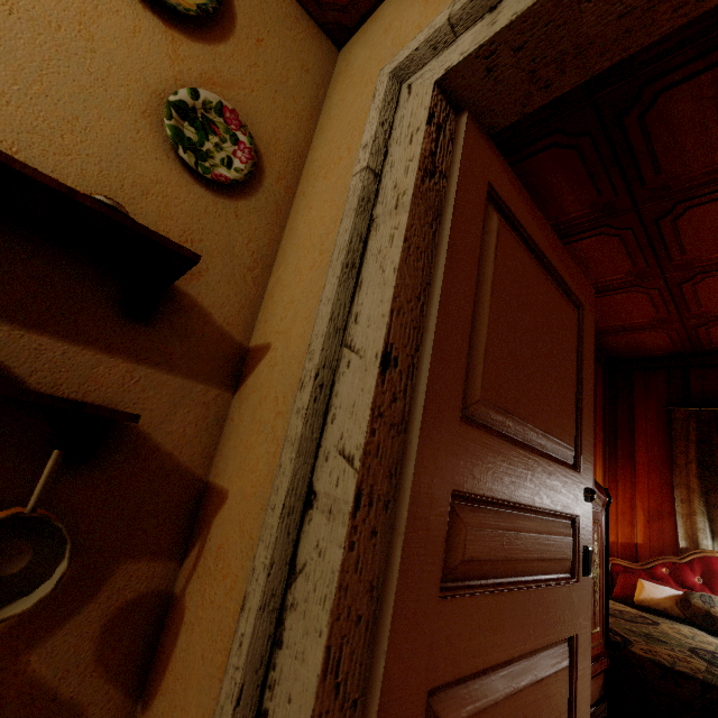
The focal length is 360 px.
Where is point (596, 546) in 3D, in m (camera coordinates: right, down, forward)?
(1.26, 1.00, 1.91)

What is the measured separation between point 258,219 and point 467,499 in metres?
1.14

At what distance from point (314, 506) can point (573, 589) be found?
3.47 ft

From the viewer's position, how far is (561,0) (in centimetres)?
74

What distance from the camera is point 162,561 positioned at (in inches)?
39.6

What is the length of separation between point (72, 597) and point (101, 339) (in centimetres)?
64

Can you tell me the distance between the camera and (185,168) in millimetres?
1140

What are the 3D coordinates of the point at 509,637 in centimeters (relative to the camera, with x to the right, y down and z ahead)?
(38, 69, 89)

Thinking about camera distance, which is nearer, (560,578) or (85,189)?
(85,189)

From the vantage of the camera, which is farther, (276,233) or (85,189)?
(276,233)

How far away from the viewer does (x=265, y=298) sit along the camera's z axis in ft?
4.17

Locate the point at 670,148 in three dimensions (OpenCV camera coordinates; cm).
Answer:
(154, -104, 178)

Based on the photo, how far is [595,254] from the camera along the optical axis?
2.59 meters

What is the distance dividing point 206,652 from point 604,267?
10.5 feet

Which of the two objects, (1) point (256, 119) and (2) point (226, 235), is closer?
(2) point (226, 235)

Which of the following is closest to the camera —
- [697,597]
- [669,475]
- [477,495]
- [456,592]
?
[456,592]

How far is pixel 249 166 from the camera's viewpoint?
1256 millimetres

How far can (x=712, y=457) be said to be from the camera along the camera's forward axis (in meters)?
3.31

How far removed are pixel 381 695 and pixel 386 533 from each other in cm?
25

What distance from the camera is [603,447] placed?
385cm

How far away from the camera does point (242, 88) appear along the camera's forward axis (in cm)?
130

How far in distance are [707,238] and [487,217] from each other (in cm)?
221

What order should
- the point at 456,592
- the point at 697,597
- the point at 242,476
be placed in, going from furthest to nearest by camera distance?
1. the point at 697,597
2. the point at 242,476
3. the point at 456,592
